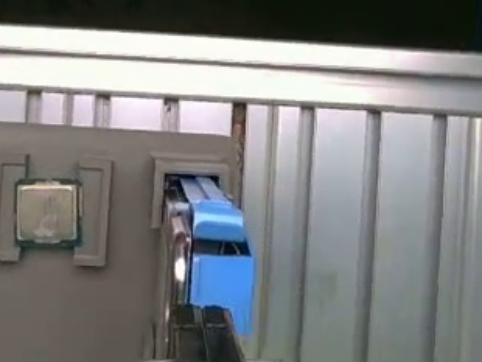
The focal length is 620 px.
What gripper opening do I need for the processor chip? The processor chip measures 3.5 centimetres across.
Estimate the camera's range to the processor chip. The range from the camera to the processor chip is 33.5 centimetres.
